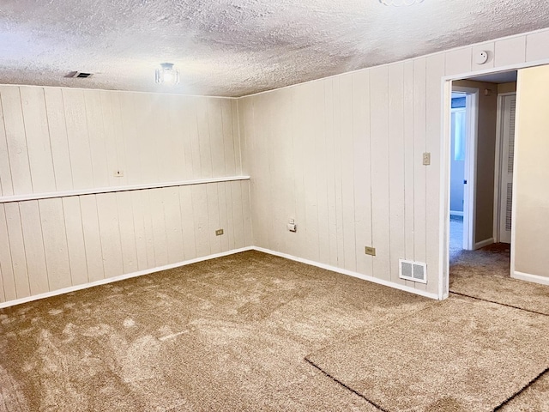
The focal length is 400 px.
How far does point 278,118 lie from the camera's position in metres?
5.18

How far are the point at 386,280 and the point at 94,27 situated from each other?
337cm

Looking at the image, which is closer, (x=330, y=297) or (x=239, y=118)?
(x=330, y=297)

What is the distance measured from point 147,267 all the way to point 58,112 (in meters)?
2.04

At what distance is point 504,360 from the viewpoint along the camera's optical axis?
262 centimetres

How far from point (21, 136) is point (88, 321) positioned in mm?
2036

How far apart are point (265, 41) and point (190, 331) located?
90.6 inches

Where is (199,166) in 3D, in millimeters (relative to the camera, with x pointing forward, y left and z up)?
(5410, 1008, 536)

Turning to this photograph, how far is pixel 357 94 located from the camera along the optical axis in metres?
4.17

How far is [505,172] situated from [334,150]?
8.92 ft

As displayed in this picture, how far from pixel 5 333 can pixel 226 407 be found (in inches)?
90.4

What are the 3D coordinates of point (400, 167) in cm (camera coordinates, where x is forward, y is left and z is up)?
(389, -121, 37)

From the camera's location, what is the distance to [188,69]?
11.8 feet

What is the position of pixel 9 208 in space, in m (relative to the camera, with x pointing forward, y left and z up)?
(4.05, 2.67, -0.02)

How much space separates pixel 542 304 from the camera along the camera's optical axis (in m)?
3.52

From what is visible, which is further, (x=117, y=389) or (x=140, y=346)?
(x=140, y=346)

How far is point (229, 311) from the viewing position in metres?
3.67

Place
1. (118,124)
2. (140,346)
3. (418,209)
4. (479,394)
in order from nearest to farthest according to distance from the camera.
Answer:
(479,394) → (140,346) → (418,209) → (118,124)

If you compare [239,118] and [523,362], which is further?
[239,118]

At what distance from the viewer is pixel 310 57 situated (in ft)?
11.2

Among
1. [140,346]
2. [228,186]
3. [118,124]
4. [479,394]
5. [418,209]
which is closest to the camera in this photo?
[479,394]

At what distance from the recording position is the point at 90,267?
457 cm

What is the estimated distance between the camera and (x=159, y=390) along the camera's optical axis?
2475 mm
